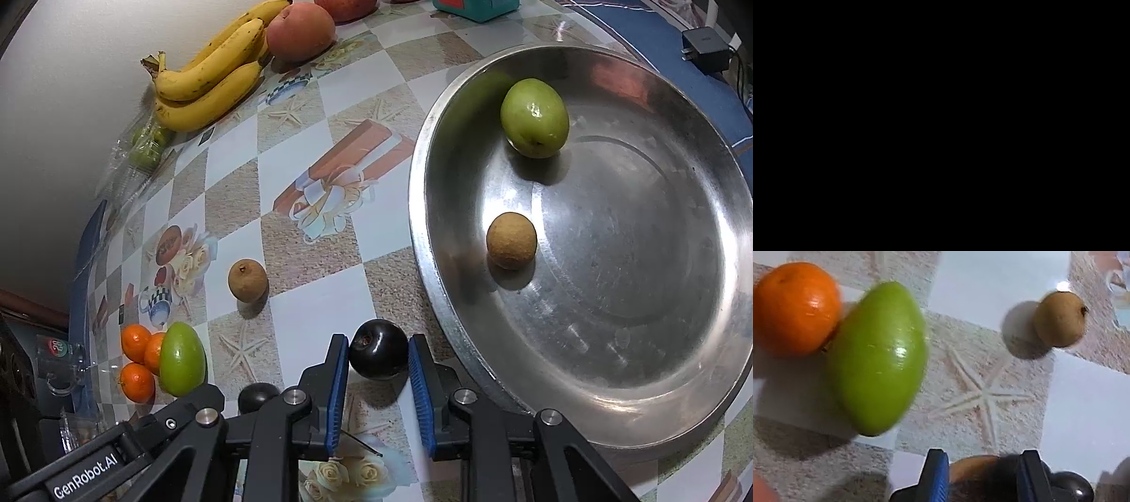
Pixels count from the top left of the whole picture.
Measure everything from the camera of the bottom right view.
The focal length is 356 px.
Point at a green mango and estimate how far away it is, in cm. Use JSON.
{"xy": [878, 357], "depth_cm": 10.9}
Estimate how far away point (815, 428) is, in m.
0.129
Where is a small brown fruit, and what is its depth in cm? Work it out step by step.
Pixel: (1062, 326)
Edges: (1040, 340), (1081, 299)
Apparent size = √((1081 − 1040)² + (340 − 299)²) = 58 px
Actual size ≈ 2.6 cm
Distance = focal length × actual size / apparent size = 356 × 2.6 / 58 = 16.0 cm
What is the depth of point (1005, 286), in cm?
16.5
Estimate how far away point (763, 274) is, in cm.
12.7
